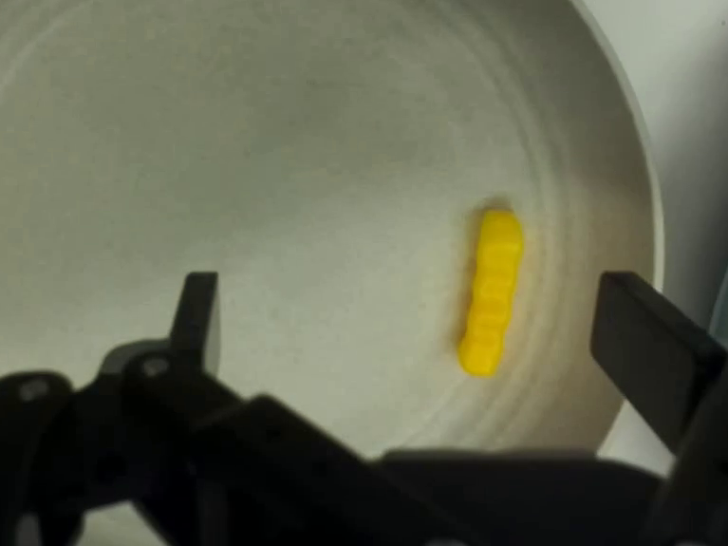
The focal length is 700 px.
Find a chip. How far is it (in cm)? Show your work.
Position in the image: (491, 292)
Edge pixels: (477, 375), (506, 210)
Size in pixels = √((506 - 477)² + (375 - 210)²) = 168 px
Actual size ≈ 5.3 cm
Depth = focal length × actual size / size in pixels = 700 × 5.3 / 168 = 22.1 cm
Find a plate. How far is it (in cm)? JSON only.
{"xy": [247, 100], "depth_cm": 22.1}
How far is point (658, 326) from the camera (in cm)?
13.3
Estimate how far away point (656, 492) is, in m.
0.083
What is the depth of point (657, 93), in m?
0.213
